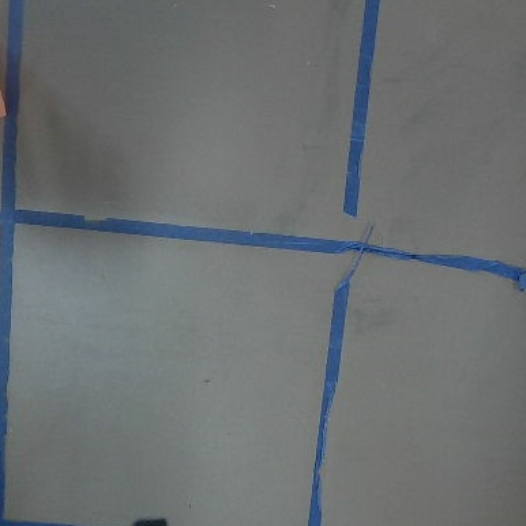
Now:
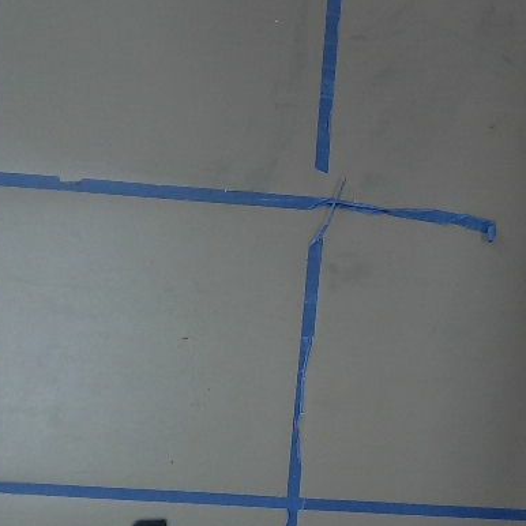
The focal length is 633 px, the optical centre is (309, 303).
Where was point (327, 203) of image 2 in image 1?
[355, 247]
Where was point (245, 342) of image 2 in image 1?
[268, 387]
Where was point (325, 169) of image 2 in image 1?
[353, 213]
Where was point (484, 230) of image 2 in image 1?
[516, 278]
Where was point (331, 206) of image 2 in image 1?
[359, 250]
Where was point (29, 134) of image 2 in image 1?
[55, 173]
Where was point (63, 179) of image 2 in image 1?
[88, 218]
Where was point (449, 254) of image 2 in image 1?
[479, 301]
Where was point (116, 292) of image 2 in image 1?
[138, 333]
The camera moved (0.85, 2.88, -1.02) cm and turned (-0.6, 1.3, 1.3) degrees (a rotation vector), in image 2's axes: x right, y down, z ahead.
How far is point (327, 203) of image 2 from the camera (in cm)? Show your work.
Match in image 1: (355, 247)
Lens distortion: small
Without the rotation = (355, 247) rotated by (0.6, -1.3, -1.3) degrees = (339, 240)
Shift in y = 240 - 203 = 37 px
Pixels from centre = 240 - 303 = -63 px
Depth = (focal length · move down - pixels from centre · move ahead) / shift = (633 · 2.88 - (-63) · (-1.02)) / 37 = (1823.04 - 64.26) / 37 = 1758.78 / 37 = 47.5 cm
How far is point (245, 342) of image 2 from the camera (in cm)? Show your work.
Match in image 1: (268, 387)
Lens distortion: small
Without the rotation = (268, 387) rotated by (0.6, -1.3, -1.3) degrees = (255, 381)
Shift in y = 381 - 342 = 39 px
Pixels from centre = 381 - 303 = 78 px
Depth = (focal length · move down - pixels from centre · move ahead) / shift = (633 · 2.88 - 78 · (-1.02)) / 39 = (1823.04 - (-79.56)) / 39 = 1902.6 / 39 = 48.8 cm
